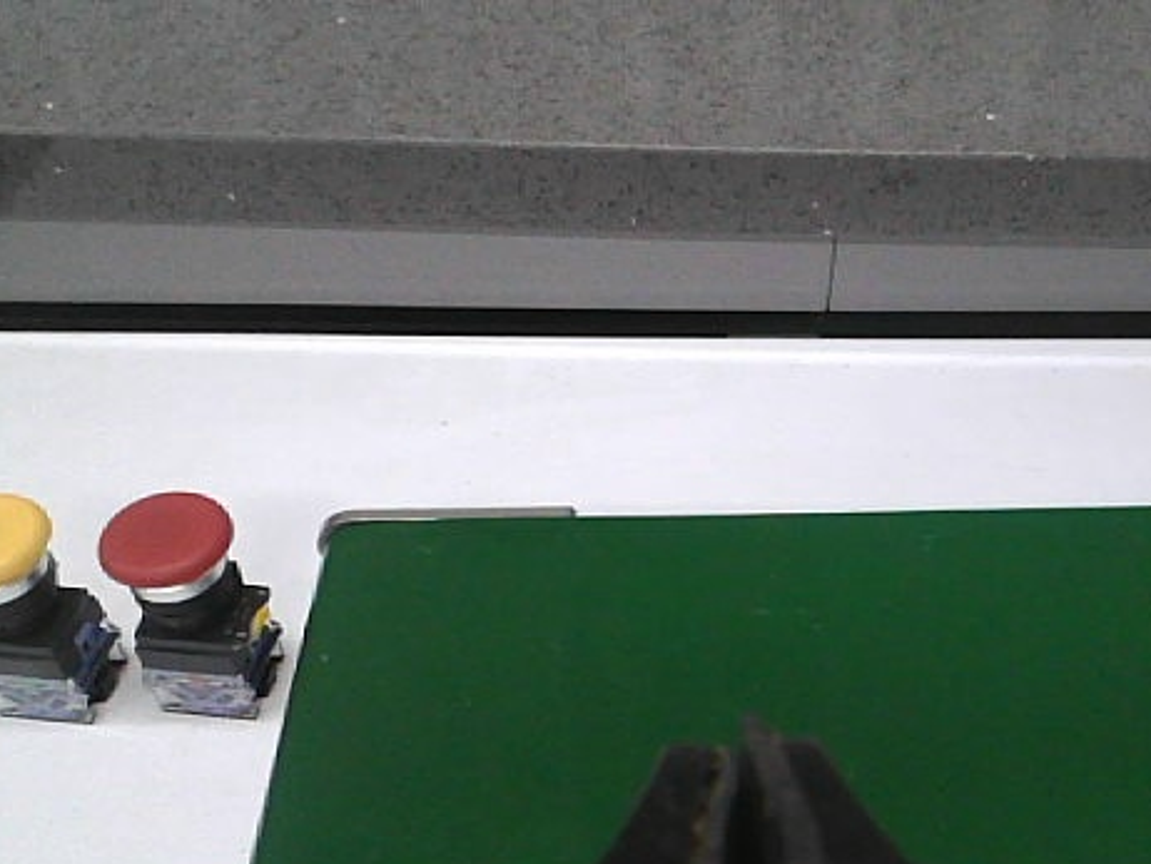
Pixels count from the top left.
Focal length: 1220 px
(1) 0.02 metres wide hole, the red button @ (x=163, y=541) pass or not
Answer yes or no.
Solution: no
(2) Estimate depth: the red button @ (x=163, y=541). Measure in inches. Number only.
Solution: 14.6
